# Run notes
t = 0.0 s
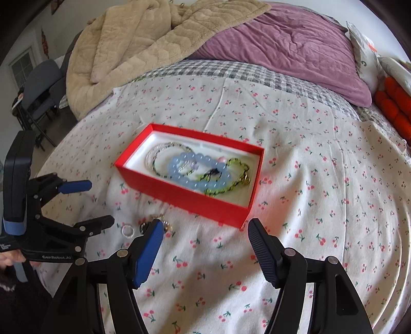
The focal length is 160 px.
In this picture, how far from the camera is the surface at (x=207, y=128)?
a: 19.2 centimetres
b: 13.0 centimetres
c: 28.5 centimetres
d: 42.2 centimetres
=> c
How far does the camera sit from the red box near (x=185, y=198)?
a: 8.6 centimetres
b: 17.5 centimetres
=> b
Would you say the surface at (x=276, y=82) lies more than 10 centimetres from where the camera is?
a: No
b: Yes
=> b
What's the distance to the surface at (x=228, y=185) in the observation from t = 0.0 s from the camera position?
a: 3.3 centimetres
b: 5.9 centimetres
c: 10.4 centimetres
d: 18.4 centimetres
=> d
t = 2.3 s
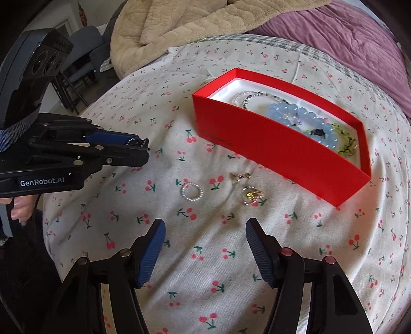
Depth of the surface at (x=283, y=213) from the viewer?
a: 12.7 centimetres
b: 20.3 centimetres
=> a
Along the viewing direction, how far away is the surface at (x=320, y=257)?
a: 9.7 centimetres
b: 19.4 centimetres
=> a
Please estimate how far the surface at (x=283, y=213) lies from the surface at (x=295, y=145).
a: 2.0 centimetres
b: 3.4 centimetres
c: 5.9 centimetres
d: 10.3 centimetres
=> c
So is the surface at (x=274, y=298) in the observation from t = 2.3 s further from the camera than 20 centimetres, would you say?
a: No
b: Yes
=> a
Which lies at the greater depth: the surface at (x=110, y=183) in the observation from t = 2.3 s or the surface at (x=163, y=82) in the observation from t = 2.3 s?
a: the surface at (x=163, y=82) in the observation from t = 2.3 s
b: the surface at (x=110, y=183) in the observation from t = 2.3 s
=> a
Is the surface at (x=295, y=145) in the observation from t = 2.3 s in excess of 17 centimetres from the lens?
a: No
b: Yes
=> a
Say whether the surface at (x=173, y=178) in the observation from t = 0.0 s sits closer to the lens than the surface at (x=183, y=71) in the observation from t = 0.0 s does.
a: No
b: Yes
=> b
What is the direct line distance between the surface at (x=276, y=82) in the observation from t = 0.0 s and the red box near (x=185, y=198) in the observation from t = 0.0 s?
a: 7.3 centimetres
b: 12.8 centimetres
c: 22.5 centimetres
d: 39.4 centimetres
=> d
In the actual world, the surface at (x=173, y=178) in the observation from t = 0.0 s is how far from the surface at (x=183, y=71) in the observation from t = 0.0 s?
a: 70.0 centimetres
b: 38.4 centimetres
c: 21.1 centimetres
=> b
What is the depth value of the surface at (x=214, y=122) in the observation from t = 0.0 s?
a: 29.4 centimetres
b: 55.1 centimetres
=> a
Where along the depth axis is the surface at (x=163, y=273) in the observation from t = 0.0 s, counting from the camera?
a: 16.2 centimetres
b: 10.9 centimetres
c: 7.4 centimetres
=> a
